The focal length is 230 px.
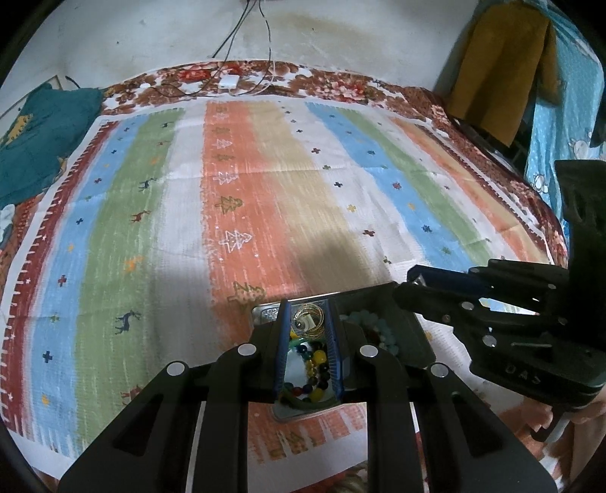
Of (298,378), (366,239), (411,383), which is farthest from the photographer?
(366,239)

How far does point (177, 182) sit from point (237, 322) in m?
0.26

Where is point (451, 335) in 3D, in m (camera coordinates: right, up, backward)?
(0.188, -0.110, -0.247)

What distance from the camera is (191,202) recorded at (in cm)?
31.7

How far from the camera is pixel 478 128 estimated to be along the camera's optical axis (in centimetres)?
88.1

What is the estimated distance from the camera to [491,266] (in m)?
0.13

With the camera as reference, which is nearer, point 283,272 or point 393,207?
point 283,272

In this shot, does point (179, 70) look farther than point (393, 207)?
Yes

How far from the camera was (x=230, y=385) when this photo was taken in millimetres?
59

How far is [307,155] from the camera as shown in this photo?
1.494 ft

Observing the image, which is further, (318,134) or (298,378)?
(318,134)

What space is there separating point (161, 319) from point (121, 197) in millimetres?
246

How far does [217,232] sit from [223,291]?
8.9 centimetres

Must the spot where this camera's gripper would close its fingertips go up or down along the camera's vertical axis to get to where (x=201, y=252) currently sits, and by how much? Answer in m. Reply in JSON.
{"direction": "up", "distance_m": 0.033}

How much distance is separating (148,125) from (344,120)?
577mm

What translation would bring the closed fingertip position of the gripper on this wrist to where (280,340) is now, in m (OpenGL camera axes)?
(-0.010, -0.001, 0.043)

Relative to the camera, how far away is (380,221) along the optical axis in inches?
14.47

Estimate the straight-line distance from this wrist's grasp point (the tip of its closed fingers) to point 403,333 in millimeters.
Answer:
128

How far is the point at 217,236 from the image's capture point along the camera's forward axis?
0.29 m

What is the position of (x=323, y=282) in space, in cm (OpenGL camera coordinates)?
(2.0, -3.9, -27.8)

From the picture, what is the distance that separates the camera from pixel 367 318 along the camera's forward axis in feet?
0.80

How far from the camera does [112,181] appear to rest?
0.31m

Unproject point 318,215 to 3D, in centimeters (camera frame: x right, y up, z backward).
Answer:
(1.7, 5.2, -35.0)

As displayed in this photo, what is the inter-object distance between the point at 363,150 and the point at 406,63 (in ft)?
3.18

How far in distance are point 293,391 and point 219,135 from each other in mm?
503

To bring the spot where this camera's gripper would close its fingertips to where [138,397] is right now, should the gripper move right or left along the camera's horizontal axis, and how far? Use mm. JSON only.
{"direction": "left", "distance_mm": 53}

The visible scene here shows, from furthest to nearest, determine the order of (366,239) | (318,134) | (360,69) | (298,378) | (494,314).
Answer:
(360,69) → (318,134) → (366,239) → (298,378) → (494,314)
